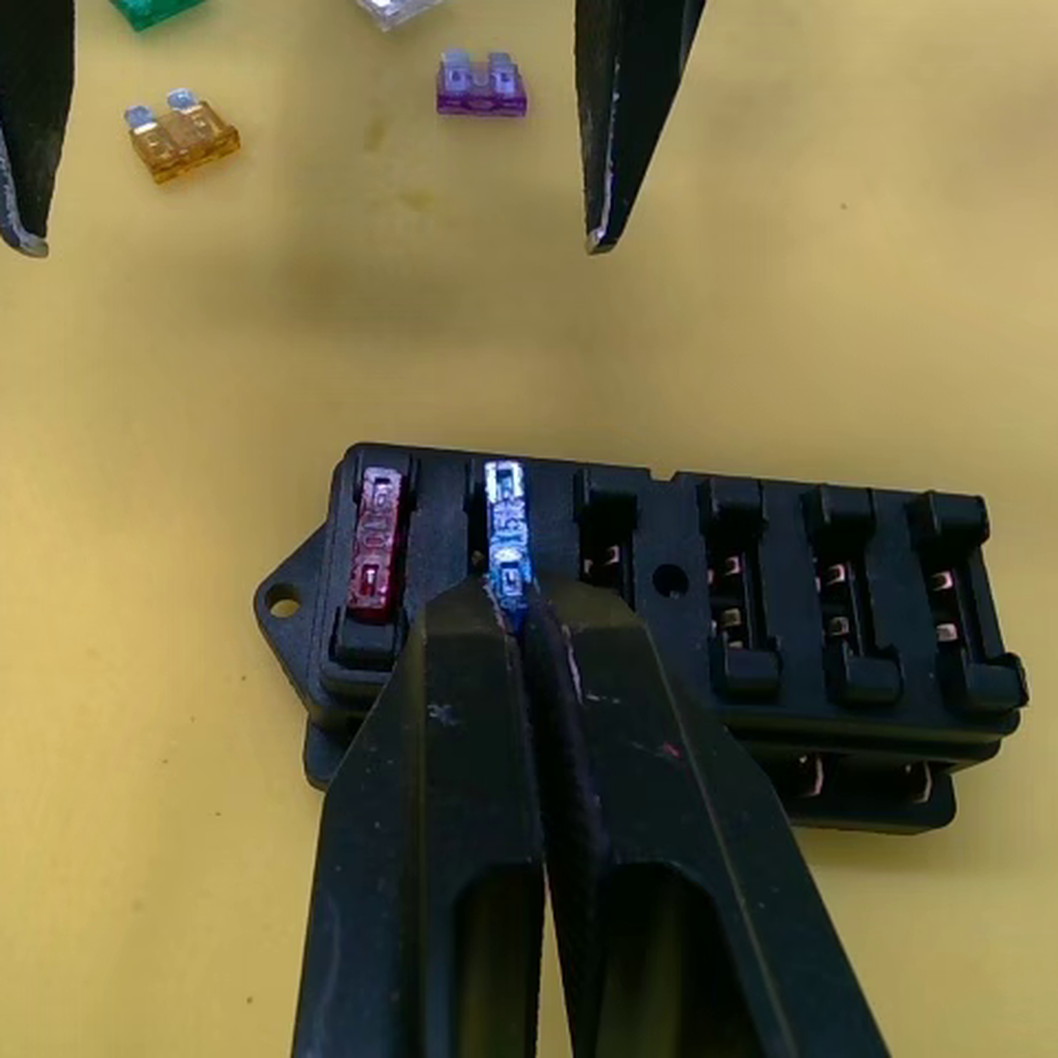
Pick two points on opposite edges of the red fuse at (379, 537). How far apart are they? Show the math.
True size ≈ 2.1 cm
Edge pixels: (369, 623), (388, 470)
Size in the image = sqrt((388 - 369)^2 + (623 - 470)^2) = 154 px
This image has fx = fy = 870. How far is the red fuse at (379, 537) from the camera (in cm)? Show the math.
Depth = focal length * true size / size in the image = 870 * 2.1 / 154 = 11.9 cm
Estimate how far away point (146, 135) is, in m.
0.16
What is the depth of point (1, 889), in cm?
11.1
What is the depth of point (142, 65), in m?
0.17
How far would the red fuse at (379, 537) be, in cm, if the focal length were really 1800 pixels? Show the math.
Depth = focal length * true size / size in the image = 1800 * 2.1 / 154 = 24.5 cm
